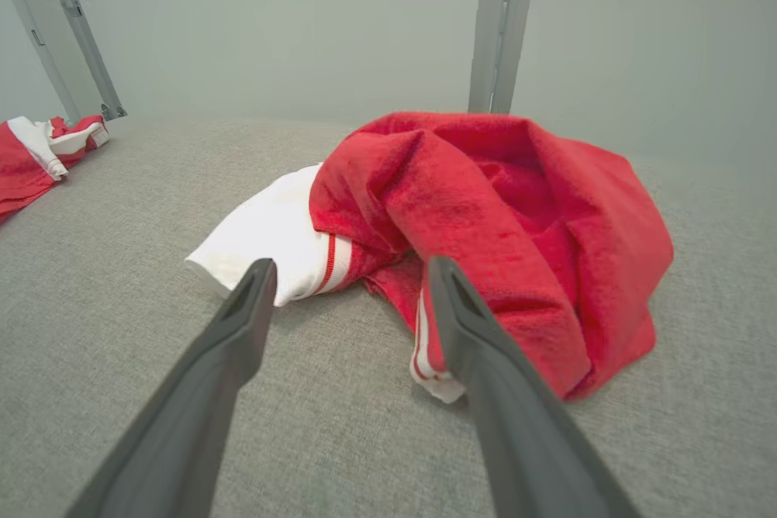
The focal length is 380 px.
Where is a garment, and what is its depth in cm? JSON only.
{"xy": [486, 208], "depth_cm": 15.2}
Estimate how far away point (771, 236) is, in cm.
24.0
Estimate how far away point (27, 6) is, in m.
0.886
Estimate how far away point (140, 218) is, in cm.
31.9
